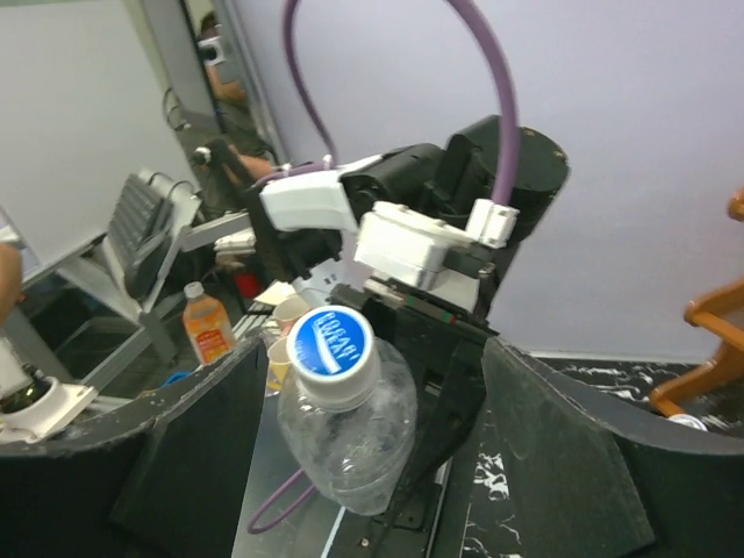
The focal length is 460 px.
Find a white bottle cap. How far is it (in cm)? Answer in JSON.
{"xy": [334, 357], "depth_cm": 15.3}
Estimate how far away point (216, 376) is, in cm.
10.6
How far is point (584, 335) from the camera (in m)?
0.801
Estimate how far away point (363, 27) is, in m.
0.649
